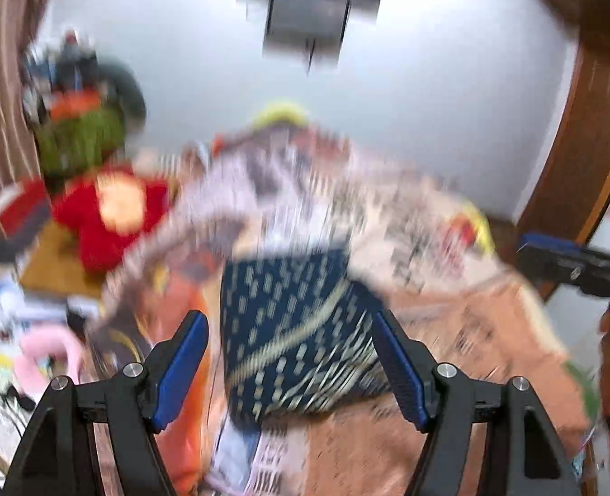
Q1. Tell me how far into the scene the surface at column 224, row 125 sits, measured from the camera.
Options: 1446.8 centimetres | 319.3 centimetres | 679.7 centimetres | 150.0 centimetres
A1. 150.0 centimetres

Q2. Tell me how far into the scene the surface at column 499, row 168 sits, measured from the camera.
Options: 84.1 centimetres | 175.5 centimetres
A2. 175.5 centimetres

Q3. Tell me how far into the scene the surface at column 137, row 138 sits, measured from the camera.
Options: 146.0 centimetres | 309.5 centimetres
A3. 146.0 centimetres

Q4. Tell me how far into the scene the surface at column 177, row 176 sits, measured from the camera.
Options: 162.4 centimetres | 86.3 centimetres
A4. 86.3 centimetres

